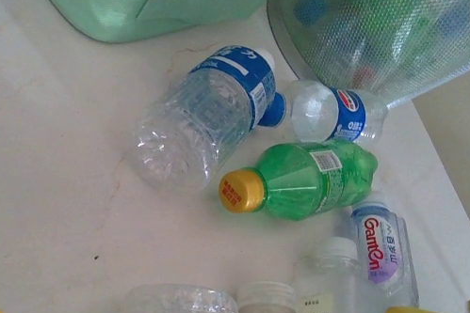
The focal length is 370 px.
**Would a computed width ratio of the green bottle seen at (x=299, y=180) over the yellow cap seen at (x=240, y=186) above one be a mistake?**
no

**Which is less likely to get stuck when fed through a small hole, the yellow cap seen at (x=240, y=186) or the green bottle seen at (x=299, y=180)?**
the yellow cap

